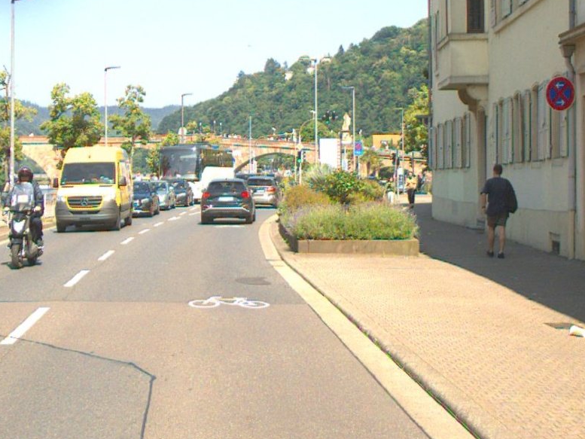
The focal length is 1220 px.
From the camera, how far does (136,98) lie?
260 ft

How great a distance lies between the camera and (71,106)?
221 ft

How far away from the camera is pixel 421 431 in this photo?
7.62 metres

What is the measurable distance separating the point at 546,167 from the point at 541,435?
1776 cm

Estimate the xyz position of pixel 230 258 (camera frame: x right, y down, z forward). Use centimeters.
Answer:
(-122, 72, 2362)

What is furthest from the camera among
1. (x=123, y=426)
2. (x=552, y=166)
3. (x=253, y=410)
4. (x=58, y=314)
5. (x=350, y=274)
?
(x=552, y=166)

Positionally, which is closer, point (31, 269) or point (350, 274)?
point (350, 274)

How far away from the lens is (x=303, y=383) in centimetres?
921

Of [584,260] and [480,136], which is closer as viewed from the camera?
[584,260]

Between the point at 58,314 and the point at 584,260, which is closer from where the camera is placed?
the point at 58,314

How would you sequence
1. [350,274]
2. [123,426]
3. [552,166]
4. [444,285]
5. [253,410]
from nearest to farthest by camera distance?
1. [123,426]
2. [253,410]
3. [444,285]
4. [350,274]
5. [552,166]

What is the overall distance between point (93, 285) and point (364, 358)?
713 cm

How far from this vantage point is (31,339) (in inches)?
449

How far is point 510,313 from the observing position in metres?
13.9

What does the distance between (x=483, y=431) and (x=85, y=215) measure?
30681 mm

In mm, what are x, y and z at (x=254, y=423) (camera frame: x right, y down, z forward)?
(-241, 1208, 7613)

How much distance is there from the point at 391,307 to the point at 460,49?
18.5 m

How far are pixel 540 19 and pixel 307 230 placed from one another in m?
6.31

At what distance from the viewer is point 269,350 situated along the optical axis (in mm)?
10942

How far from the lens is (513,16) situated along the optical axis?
27779 millimetres

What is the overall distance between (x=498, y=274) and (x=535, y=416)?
38.2 ft

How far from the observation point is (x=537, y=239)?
2531 cm

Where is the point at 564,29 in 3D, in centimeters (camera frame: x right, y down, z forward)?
(505, -337, 2284)
